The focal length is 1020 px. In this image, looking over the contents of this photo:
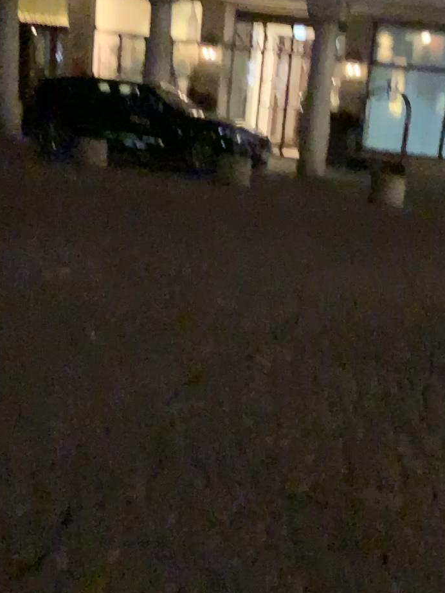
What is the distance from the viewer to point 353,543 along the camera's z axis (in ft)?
8.98

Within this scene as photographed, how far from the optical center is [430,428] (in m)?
3.88

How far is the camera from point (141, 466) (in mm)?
3129

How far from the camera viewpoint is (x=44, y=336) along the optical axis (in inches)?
174

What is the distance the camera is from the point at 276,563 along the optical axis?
8.43 ft

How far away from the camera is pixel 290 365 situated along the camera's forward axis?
4.50 metres

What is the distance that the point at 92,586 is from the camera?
92.0 inches
